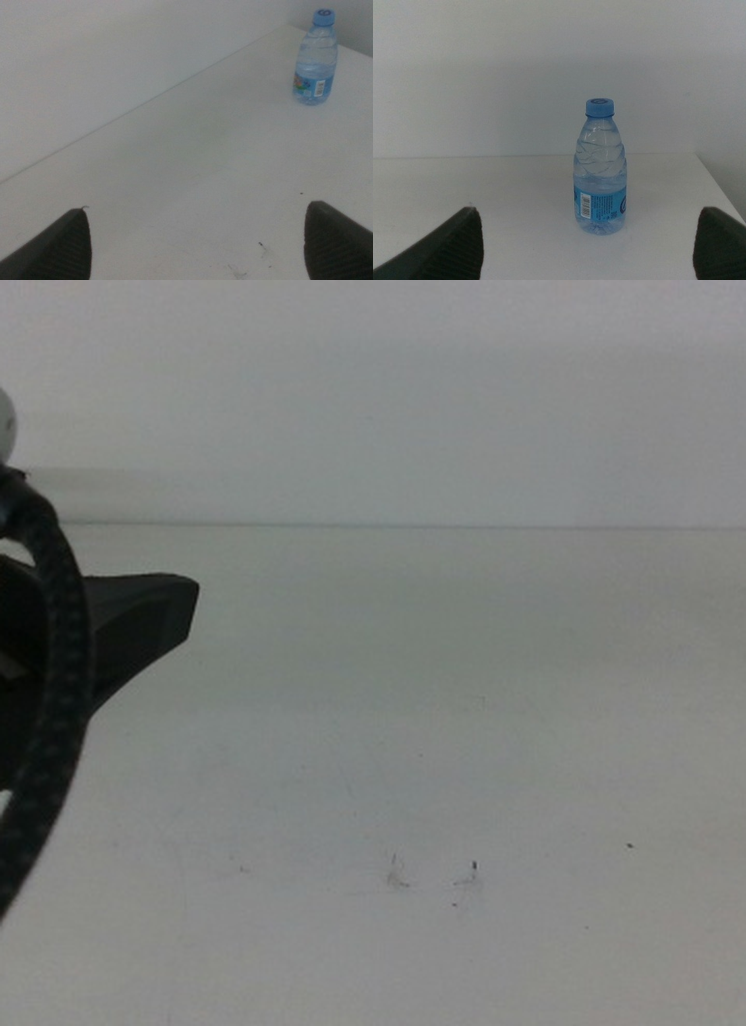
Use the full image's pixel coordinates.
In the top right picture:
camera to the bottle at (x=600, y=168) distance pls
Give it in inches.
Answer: 15.5 inches
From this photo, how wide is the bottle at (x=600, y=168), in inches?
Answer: 2.4 inches
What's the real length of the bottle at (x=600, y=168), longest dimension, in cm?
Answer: 16.2 centimeters
